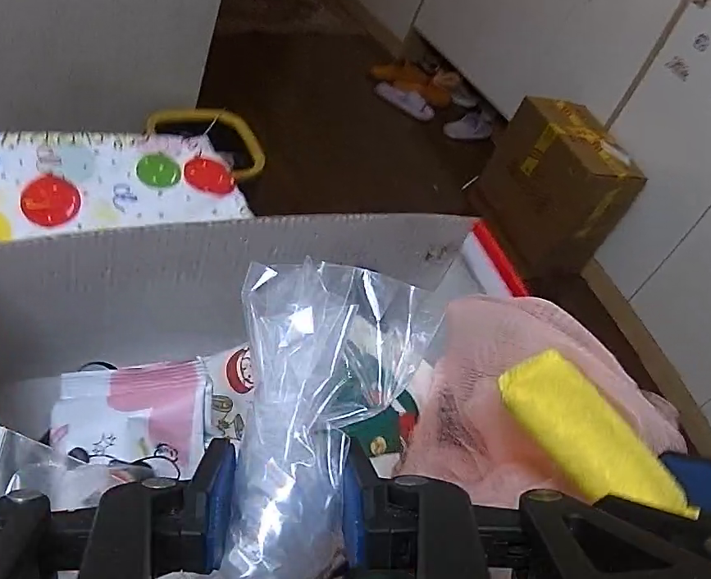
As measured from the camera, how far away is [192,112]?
127.9 cm

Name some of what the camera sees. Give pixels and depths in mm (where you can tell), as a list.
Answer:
- crumpled clear plastic bag (303, 383)
- pink mesh cloth (486, 392)
- open cardboard box (207, 260): 297 mm

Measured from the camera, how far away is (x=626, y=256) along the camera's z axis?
1778mm

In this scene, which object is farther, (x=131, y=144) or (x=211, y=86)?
(x=211, y=86)

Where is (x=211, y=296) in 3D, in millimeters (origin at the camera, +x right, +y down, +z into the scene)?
(-76, 4, 319)

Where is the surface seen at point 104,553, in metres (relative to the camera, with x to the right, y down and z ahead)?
(-0.032, 0.035, 0.071)

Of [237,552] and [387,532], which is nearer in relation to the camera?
[387,532]

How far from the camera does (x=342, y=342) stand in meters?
0.152

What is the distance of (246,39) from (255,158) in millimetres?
1237

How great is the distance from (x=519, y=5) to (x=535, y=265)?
94.0cm

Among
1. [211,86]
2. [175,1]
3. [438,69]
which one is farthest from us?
[438,69]

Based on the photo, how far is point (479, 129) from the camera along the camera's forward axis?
228.2 cm

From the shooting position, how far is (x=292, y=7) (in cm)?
256.5

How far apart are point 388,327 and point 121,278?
0.555 feet

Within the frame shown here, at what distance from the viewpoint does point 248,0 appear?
247.9cm

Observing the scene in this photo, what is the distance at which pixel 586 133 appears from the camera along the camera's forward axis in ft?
5.483

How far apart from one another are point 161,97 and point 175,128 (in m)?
0.078

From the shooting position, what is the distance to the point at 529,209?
174.0cm
